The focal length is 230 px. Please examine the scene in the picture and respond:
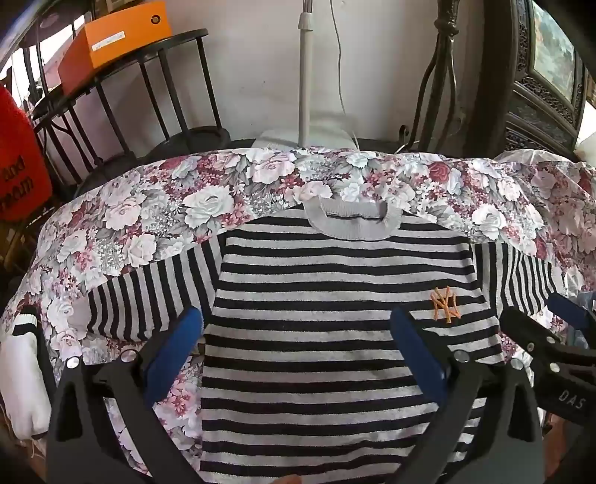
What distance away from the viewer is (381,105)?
2.265 ft

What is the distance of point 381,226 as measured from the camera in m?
0.356

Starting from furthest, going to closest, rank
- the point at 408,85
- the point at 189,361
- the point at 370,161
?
1. the point at 408,85
2. the point at 370,161
3. the point at 189,361

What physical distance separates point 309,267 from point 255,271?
0.251 ft

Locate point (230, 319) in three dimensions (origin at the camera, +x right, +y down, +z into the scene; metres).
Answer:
(-0.084, 0.098, 0.281)

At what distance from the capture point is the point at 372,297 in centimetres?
29.3

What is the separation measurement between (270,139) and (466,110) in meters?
0.793

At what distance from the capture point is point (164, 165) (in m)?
0.428

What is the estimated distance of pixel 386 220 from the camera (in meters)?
0.359

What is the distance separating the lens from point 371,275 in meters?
0.314

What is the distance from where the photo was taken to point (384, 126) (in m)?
0.760

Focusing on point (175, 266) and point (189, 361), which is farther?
point (175, 266)

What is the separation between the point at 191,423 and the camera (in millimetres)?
199

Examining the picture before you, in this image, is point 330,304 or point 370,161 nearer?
point 330,304

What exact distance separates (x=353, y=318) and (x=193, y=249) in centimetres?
26.2

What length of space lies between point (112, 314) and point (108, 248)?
13.6 centimetres

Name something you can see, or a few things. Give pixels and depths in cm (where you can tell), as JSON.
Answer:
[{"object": "white lamp pole", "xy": [306, 75], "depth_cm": 47.3}, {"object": "floral cloth", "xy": [149, 220], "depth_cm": 37.9}, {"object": "orange box", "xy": [116, 41]}, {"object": "white garment", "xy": [22, 372]}]

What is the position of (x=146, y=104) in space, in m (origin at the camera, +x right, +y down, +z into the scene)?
(-0.611, -0.579, 0.667)
